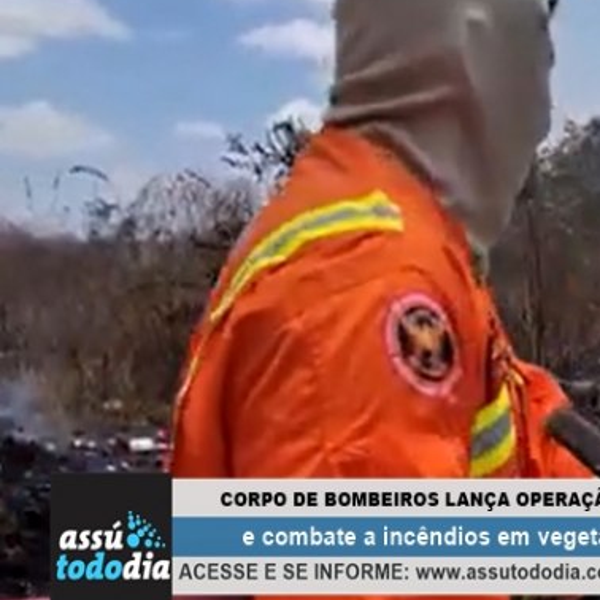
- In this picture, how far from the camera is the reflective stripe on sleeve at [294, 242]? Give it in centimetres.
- Maybe 325 cm.
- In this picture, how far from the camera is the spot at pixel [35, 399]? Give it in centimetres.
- Maybe 468 cm.
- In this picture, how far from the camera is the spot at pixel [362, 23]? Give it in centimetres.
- Maybe 345 cm.
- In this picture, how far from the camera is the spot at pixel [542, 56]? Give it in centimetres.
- Maybe 359 cm.
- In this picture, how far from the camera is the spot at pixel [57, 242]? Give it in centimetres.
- Maybe 474 cm.
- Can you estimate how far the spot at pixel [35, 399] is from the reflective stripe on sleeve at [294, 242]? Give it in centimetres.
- approx 156 cm
